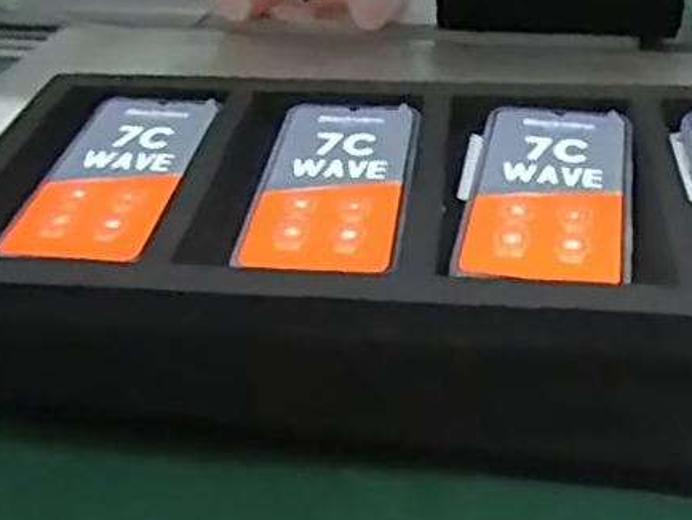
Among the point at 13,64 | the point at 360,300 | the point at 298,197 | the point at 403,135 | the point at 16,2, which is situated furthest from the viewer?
the point at 16,2

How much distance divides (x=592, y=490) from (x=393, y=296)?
139 millimetres

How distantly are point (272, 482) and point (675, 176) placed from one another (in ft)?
0.836

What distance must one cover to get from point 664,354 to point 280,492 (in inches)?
7.40

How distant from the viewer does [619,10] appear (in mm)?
865

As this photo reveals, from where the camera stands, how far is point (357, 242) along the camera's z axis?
1.495 ft

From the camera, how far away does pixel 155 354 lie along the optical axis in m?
0.443

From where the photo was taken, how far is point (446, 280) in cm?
40.7

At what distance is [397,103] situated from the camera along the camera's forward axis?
56.4 cm

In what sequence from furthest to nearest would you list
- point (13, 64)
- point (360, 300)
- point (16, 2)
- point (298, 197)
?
point (16, 2)
point (13, 64)
point (298, 197)
point (360, 300)

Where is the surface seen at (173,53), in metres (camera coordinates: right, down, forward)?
(-0.162, -0.193, 0.892)

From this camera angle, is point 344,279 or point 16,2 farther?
point 16,2

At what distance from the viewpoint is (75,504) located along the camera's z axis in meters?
0.459

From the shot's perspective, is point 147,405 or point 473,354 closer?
point 473,354

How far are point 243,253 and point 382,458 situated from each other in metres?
0.120

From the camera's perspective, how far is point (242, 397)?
0.457m

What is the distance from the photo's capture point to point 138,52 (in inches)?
35.68

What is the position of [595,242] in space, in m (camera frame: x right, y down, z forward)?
(0.115, -0.008, 0.445)

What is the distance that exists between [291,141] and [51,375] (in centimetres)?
17.8

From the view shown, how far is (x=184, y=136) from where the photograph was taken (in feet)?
1.789

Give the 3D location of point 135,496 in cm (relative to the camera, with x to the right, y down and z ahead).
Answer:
(-10.0, 11.2, 46.0)

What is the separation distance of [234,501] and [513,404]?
140 mm

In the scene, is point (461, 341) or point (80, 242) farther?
point (80, 242)
